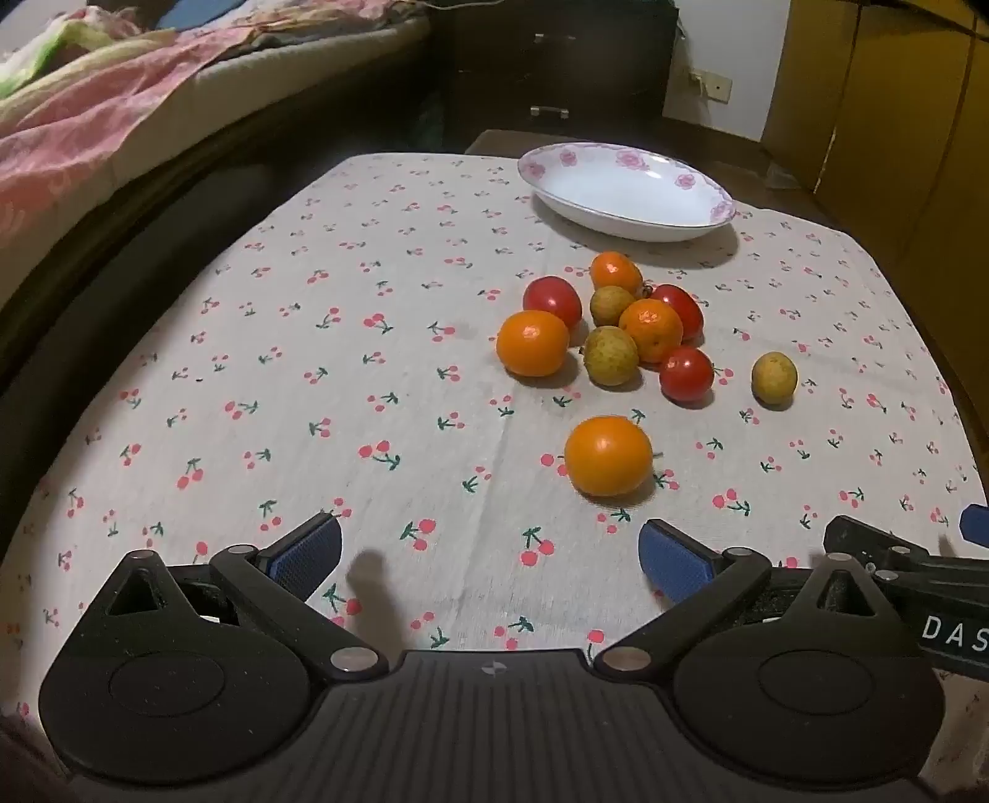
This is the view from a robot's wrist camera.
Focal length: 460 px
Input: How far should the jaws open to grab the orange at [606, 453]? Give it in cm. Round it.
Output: 4 cm
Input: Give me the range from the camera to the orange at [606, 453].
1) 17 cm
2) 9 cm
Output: 1) 17 cm
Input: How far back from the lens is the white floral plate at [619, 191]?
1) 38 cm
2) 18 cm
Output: 1) 38 cm
